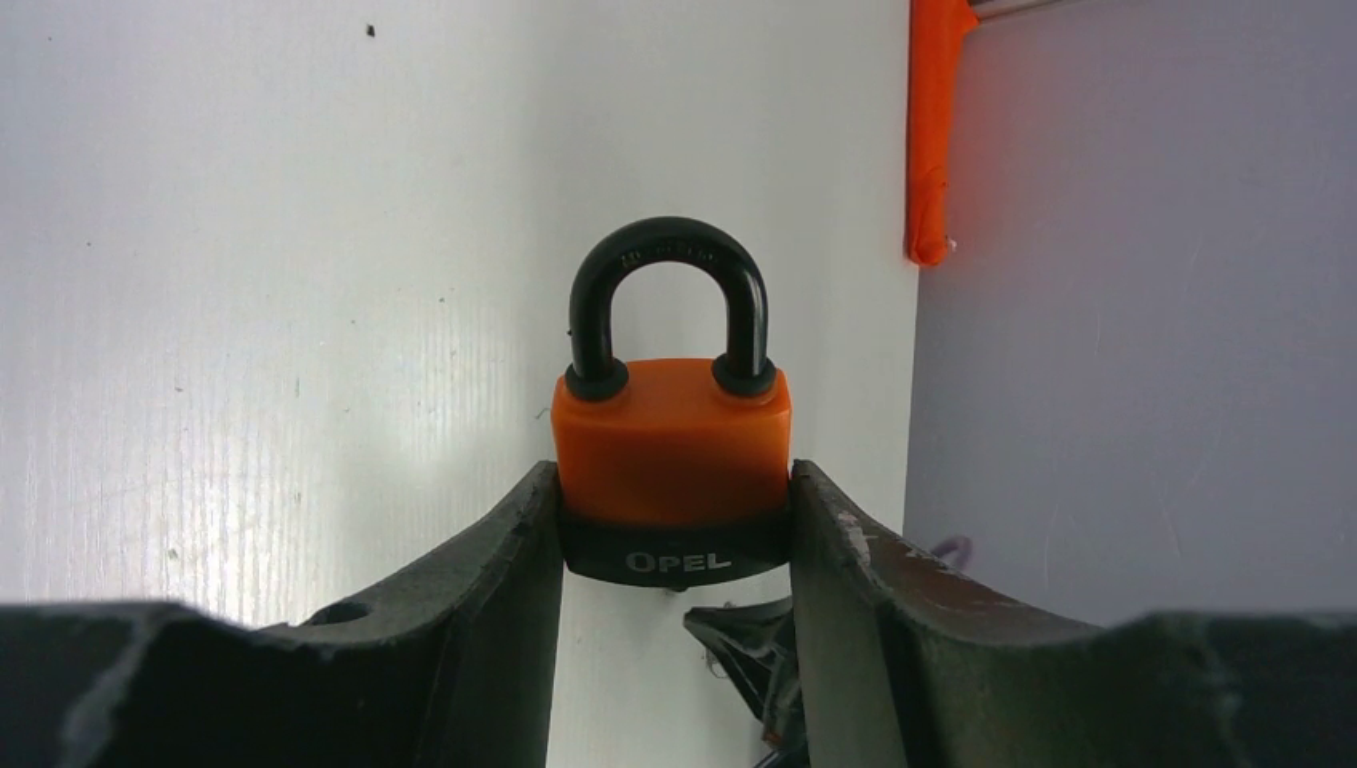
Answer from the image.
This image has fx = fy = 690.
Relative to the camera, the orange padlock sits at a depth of 11.9 cm.
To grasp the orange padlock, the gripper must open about 4.2 cm.
